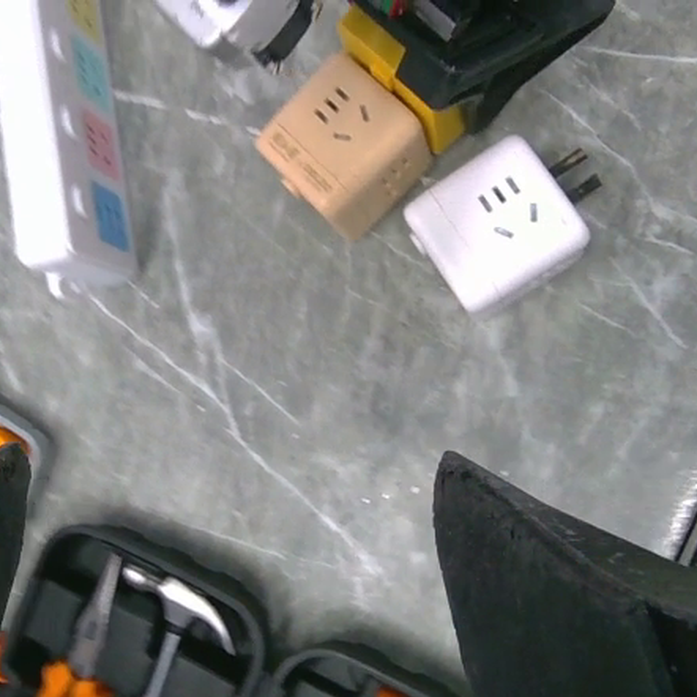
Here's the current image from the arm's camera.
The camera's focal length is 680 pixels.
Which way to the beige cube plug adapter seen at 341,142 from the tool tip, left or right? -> Right, judging by the image.
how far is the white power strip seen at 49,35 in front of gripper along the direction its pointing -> About 27.4 centimeters along the axis.
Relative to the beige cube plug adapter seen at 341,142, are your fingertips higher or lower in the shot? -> In the shot, the fingertips appear lower than the beige cube plug adapter seen at 341,142.
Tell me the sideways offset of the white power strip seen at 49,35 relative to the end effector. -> For the white power strip seen at 49,35: 10.3 centimeters to the left.
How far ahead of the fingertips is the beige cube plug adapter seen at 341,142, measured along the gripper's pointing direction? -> Roughly 19.1 centimeters ahead of the tips.
